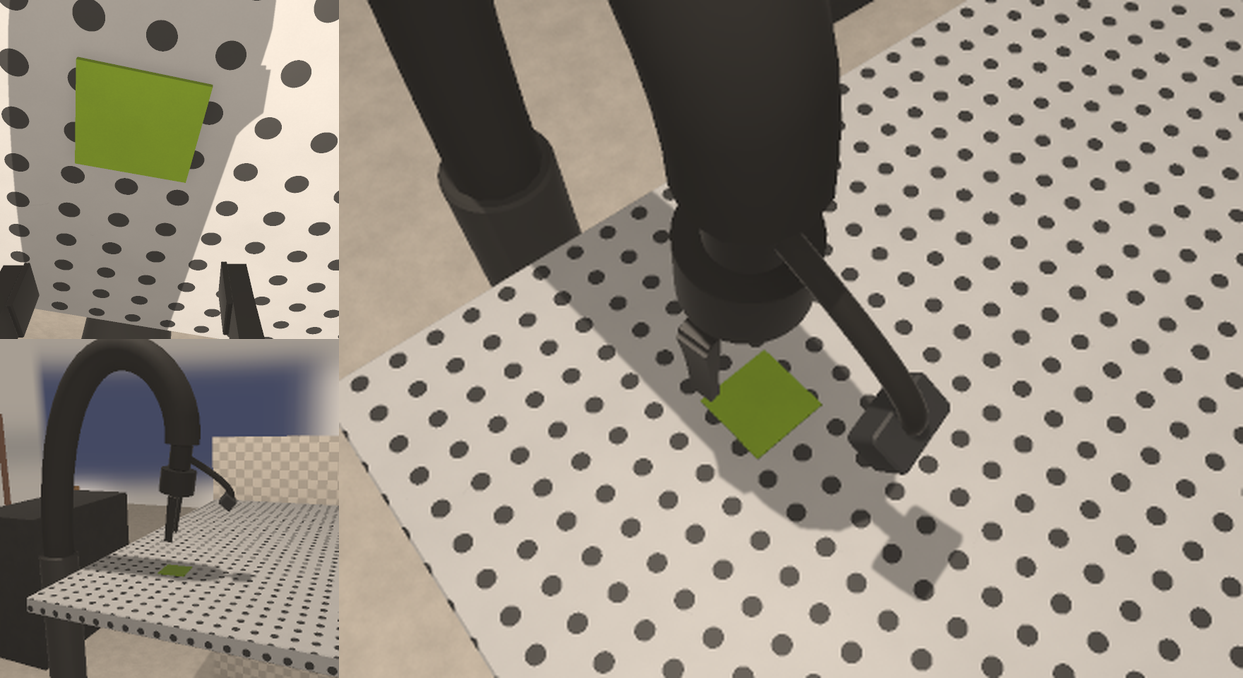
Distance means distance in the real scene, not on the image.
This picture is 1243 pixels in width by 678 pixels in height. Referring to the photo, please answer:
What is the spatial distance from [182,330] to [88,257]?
0.389 feet

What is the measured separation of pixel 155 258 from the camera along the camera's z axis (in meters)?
0.251

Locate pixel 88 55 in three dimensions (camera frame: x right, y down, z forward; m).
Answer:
(-0.034, -0.048, 0.159)

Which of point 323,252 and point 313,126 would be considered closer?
point 313,126

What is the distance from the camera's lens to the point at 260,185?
20.0cm

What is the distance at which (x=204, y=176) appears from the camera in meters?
0.199

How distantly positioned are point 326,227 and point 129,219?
11.8 centimetres

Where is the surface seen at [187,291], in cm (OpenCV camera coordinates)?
(1.3, 8.9, 27.5)

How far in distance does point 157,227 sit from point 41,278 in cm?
10.6

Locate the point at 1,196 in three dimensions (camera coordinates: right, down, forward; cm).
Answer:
(-9.6, 1.6, 22.0)

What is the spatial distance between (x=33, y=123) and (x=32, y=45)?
0.040 m

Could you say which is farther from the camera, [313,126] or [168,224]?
[168,224]

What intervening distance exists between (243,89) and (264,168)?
4.8 cm

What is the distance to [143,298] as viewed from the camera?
0.286 m

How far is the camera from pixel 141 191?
210 mm

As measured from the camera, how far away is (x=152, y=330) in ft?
1.177

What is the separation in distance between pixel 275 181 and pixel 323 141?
33 millimetres

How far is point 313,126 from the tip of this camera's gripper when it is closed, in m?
0.110

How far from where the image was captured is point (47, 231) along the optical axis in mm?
239

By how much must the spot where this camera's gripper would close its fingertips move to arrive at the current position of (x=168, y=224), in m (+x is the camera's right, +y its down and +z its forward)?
(0.013, -0.003, 0.101)

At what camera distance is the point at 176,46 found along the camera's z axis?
153 mm

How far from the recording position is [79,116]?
177 millimetres
